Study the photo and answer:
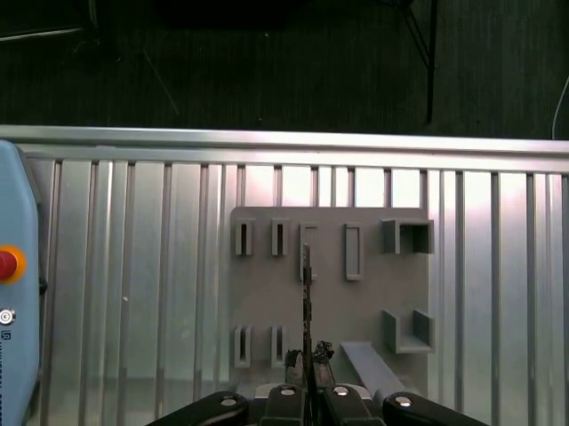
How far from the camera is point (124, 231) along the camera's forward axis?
37.2 cm

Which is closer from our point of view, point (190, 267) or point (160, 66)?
point (190, 267)

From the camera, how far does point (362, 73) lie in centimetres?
120.1

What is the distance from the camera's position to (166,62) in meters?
1.193

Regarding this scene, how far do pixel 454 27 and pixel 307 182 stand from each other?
1207 mm

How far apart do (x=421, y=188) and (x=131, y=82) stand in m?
1.131

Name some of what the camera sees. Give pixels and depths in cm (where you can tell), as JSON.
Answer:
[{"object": "pendant", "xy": [17, 337], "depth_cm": 33.1}, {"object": "fixture plate", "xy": [356, 303], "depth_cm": 36.6}, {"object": "red button", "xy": [8, 264]}]

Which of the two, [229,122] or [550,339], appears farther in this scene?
[229,122]

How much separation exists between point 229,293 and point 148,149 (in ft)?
0.578

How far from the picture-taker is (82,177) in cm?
37.3

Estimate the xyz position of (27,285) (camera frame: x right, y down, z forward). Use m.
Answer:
(-0.245, 0.065, 0.333)

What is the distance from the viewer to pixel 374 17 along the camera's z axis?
121.6 cm

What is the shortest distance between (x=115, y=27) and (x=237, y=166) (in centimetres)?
114.3

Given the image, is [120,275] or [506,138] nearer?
[120,275]

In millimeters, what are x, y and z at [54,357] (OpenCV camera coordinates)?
(-240, 146, 365)

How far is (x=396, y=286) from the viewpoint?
0.368 m

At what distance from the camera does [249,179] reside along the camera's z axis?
377mm

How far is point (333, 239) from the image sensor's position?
368mm
